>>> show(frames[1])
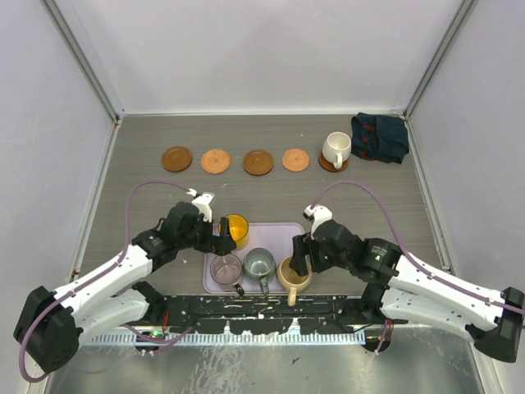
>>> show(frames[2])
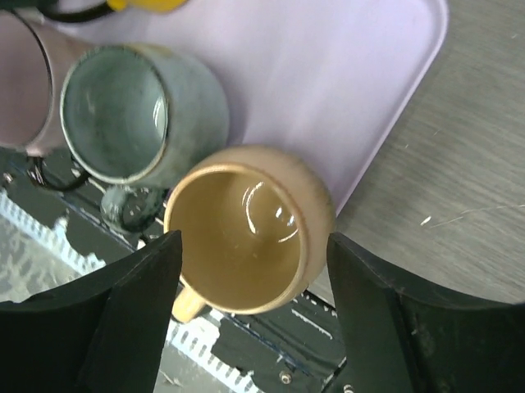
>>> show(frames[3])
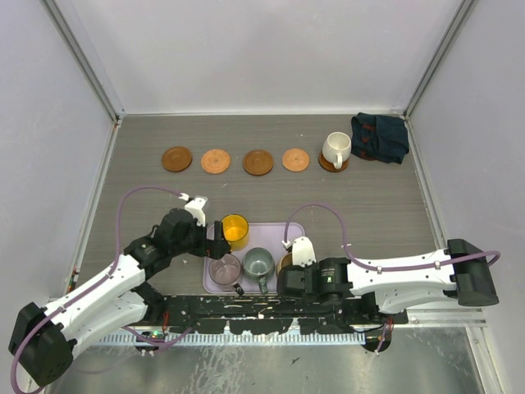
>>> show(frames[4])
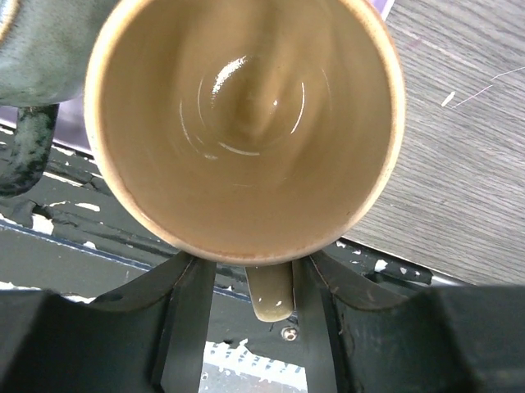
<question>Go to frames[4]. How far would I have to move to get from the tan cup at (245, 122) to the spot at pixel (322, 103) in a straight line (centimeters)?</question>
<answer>3.9</answer>
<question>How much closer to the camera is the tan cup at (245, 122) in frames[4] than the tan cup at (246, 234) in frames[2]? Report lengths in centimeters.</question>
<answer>7.9</answer>
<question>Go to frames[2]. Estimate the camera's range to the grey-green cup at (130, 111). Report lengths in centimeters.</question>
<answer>24.9</answer>
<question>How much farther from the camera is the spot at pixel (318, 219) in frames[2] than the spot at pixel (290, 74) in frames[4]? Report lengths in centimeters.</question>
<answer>3.4</answer>
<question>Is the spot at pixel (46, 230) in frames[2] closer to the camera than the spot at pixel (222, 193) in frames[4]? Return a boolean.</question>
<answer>false</answer>
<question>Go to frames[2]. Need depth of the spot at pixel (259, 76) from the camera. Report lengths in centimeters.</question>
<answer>24.2</answer>
